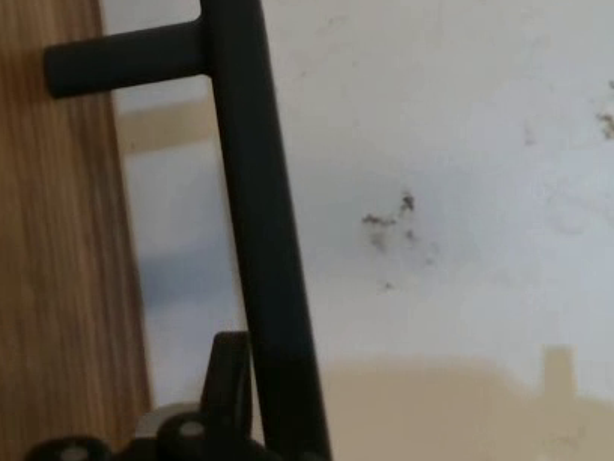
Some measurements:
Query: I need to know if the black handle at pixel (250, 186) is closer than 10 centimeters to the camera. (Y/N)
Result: N
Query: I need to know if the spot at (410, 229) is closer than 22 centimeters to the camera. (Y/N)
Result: N
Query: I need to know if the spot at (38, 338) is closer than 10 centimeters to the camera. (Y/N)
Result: N
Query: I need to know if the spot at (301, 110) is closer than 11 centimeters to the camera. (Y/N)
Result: N
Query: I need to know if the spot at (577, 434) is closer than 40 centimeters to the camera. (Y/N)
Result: Y
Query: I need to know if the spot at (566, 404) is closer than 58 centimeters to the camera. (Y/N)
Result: Y
